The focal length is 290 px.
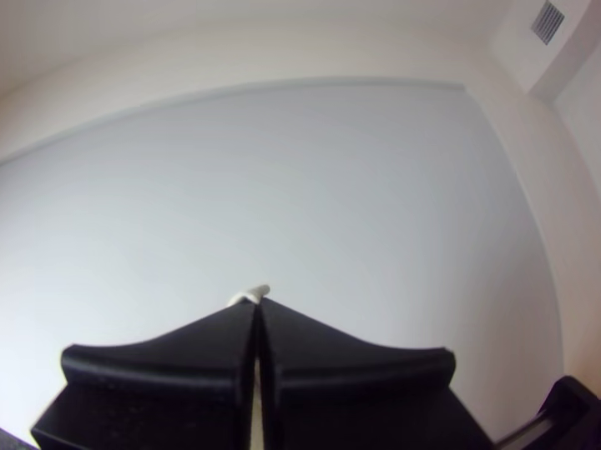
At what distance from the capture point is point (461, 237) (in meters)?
0.666

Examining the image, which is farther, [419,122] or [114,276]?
[419,122]

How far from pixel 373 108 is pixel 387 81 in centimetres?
16.8

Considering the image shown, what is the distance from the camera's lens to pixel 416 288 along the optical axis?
59.6 cm

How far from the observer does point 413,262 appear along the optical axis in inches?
24.39

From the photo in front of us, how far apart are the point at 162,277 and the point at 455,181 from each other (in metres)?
0.791

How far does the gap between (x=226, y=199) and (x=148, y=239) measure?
0.643 ft

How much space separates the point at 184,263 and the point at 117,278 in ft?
0.529

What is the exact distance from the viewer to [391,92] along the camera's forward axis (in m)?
0.846

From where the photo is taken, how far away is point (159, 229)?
576 millimetres

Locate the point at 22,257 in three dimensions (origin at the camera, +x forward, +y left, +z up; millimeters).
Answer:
(490, 722, -86)

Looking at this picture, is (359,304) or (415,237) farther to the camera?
(415,237)

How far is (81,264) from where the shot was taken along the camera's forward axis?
517 mm

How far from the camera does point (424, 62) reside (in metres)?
0.943

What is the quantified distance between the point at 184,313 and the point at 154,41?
3.175 ft

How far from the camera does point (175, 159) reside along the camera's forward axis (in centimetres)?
64.9

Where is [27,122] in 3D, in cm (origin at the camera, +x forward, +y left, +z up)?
(63.3, 95.6, 38.8)

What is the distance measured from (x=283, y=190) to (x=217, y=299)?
0.918ft

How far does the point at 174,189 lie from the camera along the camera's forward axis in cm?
61.7

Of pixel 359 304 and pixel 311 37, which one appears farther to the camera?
pixel 311 37

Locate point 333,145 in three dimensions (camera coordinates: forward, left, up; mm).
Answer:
(717, -88, 203)
